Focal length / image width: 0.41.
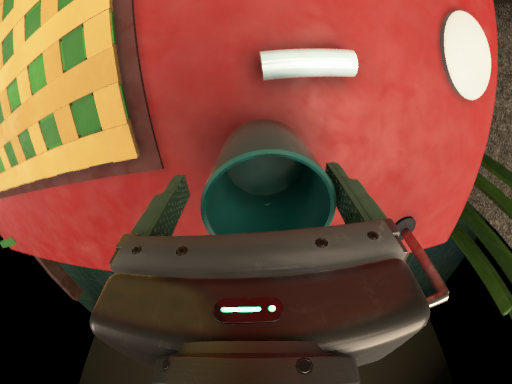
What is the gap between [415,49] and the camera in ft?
0.457

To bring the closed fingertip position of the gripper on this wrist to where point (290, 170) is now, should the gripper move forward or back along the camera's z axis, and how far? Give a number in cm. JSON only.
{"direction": "forward", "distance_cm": 4.8}

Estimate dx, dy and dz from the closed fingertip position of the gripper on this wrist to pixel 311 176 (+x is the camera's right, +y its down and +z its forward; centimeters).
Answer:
(4.8, -0.3, 1.4)

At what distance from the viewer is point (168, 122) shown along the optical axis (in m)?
0.189

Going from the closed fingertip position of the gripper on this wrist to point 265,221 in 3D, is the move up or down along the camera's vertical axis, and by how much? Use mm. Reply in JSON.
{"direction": "down", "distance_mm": 37}

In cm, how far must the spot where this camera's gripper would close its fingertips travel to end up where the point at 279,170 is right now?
5.5

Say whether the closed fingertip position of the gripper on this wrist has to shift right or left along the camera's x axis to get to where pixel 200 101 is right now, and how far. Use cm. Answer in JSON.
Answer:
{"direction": "left", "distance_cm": 5.1}

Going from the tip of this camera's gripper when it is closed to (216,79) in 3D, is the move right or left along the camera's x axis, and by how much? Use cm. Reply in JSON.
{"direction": "left", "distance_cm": 3.5}

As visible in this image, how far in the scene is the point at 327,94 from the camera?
0.575 ft

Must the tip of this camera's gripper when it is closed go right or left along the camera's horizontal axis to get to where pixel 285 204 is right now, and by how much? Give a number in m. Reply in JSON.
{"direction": "right", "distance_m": 0.029}

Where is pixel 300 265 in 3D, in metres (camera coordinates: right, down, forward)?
(0.014, 0.023, 0.063)

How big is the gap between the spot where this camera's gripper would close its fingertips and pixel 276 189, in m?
0.065

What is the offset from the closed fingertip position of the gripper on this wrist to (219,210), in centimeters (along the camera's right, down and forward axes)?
(-2.8, 2.5, 0.1)

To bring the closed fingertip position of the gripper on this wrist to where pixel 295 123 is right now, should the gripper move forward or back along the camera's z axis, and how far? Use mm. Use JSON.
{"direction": "forward", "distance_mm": 28}

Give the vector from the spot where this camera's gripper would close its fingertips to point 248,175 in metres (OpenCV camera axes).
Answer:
(-0.007, -0.007, 0.051)

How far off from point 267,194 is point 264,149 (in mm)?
118

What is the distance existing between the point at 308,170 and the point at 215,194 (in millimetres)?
86

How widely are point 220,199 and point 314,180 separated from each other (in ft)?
0.261

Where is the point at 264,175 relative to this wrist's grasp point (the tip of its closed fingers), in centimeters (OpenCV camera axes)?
(0.9, -0.7, 5.1)

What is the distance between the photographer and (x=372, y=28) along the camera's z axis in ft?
0.445
